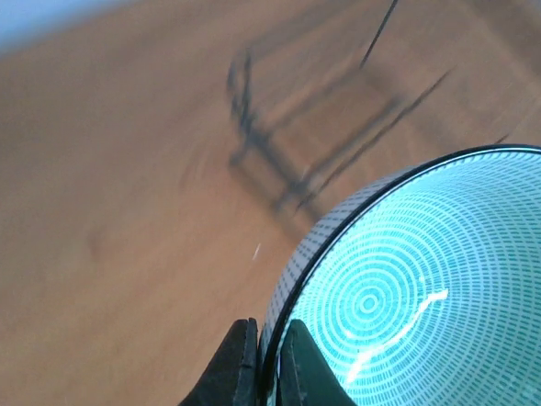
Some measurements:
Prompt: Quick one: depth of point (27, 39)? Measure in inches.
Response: 12.8

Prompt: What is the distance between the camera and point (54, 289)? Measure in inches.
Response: 10.6

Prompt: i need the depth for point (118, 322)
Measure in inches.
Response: 10.8

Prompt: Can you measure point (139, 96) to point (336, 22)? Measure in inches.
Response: 9.7

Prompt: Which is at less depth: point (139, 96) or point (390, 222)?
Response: point (390, 222)

